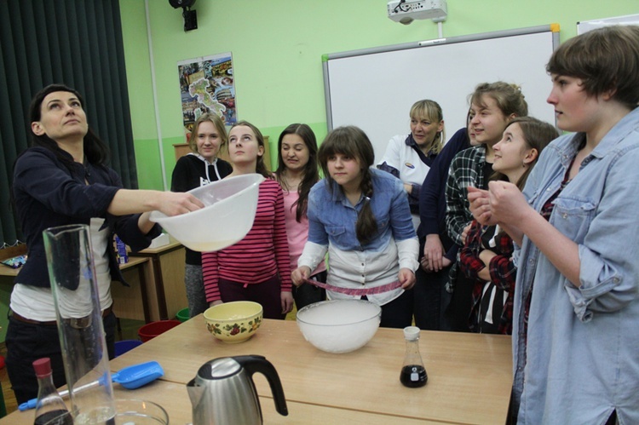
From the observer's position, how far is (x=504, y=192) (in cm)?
106

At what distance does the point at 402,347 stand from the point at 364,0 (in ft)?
10.2

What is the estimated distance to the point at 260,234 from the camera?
205cm

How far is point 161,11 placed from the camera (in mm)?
4414

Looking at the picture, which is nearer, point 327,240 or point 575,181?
point 575,181

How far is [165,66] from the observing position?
4477 mm

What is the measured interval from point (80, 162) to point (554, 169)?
58.6 inches

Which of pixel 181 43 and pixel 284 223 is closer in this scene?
pixel 284 223

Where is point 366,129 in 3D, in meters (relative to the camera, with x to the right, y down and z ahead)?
(0.38, -0.66, 3.85)

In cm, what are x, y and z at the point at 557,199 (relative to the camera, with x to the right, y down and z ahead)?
(53, -3, 107)

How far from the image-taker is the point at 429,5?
321 cm

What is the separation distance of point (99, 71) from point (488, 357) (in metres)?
3.75

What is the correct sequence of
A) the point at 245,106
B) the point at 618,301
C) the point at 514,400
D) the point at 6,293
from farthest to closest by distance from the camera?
the point at 245,106
the point at 6,293
the point at 514,400
the point at 618,301

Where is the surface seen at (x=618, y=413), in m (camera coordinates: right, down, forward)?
(0.63, 0.43, 1.02)

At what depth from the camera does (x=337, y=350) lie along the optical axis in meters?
1.34

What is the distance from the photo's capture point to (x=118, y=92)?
13.3 feet

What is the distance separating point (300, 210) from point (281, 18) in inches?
94.1

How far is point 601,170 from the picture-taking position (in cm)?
100

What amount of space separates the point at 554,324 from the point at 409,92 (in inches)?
112

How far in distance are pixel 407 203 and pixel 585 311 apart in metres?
0.98

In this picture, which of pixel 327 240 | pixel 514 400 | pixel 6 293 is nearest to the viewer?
pixel 514 400

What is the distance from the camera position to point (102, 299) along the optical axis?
1636mm
